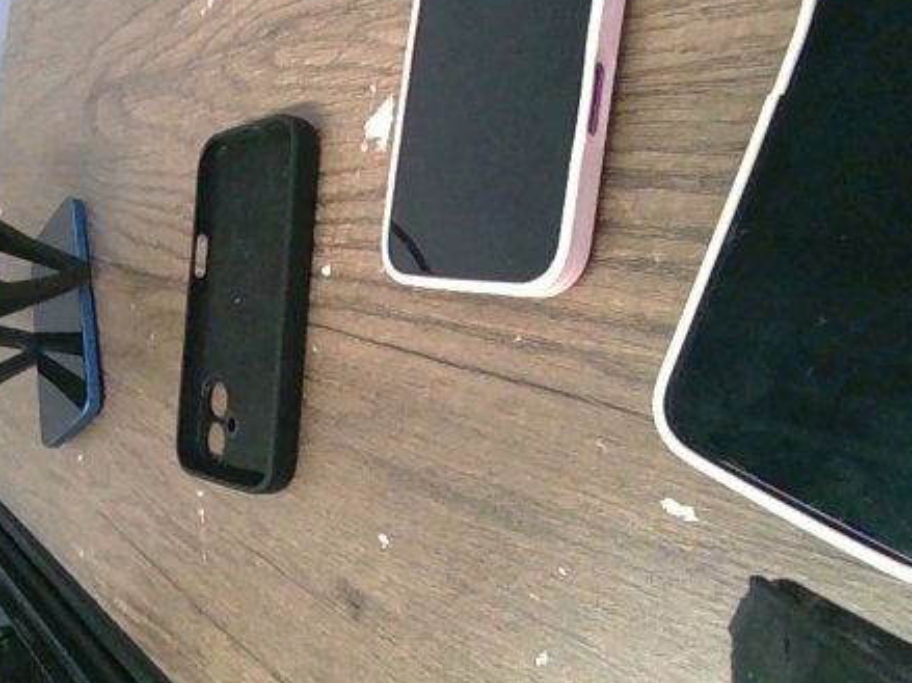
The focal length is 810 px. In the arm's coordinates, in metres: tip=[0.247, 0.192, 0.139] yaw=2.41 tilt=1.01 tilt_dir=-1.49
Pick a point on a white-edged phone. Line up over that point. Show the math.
White-edged phone: at (875, 252)
Spot straight below the gripper: (797, 561)
Error right in the picture ≈ 0.026 m
Error up in the picture ≈ 0.061 m
Picture right, in the arm's axes = (cos(yaw), sin(yaw)) = (cos(2.41), sin(2.41)) = (-0.744, 0.668)
Picture up, in the arm's axes = (-sin(yaw), cos(yaw)) = (-0.668, -0.744)
Move = error right × picture right + error up × picture up = 0.026 × (-0.744, 0.668) + 0.061 × (-0.668, -0.744) = (-0.060, -0.028) m
Target = tip + move = (0.247, 0.192) + (-0.060, -0.028) = (0.187, 0.164) m
Length of the move = √((-0.060)² + (-0.028)²) = 0.066 m
Already lined up (within 0.02 m)? 0.066 ≥ 0.02, so no
